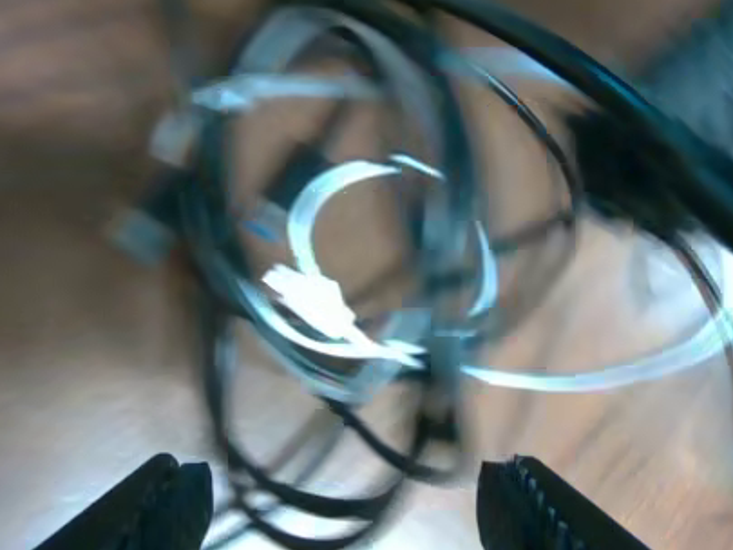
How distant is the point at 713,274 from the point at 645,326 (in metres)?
0.071

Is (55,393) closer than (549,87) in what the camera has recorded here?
Yes

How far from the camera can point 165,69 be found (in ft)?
0.698

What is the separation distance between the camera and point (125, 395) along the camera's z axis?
0.625 feet

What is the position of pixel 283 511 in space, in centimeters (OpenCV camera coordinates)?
(-3.0, 8.5, 20.9)

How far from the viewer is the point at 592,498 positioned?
0.277 m

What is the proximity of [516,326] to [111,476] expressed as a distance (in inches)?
7.07

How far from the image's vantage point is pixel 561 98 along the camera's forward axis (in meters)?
0.310

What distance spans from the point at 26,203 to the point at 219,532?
12.7cm

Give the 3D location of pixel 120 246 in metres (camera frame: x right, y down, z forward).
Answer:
(-0.083, -0.009, 0.197)

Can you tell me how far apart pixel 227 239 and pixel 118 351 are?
0.178ft

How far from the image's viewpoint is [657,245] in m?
0.327

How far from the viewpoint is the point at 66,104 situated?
0.195 metres

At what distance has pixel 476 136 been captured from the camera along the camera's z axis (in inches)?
10.95

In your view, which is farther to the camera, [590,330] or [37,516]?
[590,330]

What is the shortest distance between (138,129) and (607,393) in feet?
0.799

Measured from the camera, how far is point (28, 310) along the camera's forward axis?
0.593 ft

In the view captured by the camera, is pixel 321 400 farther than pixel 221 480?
Yes

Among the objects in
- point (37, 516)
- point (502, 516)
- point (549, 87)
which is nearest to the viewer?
point (502, 516)

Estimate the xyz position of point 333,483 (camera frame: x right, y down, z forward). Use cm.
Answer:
(-1.2, 7.9, 22.0)

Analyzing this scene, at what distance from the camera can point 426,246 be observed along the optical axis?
0.255 metres

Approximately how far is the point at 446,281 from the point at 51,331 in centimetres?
15.5

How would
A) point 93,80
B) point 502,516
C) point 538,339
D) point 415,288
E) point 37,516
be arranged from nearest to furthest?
point 502,516, point 37,516, point 93,80, point 415,288, point 538,339
